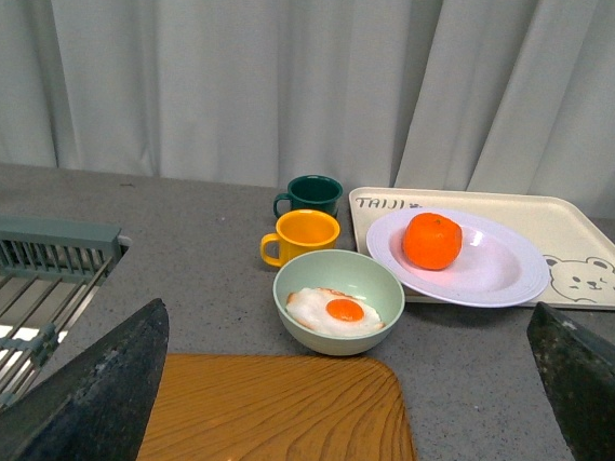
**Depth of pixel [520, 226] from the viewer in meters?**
Approximately 0.676 metres

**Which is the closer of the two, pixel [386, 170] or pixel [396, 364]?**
Pixel [396, 364]

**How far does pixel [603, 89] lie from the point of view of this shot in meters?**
Approximately 0.620 metres

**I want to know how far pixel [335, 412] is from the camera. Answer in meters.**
Approximately 0.368 metres

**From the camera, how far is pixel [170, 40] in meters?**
Approximately 0.624 metres

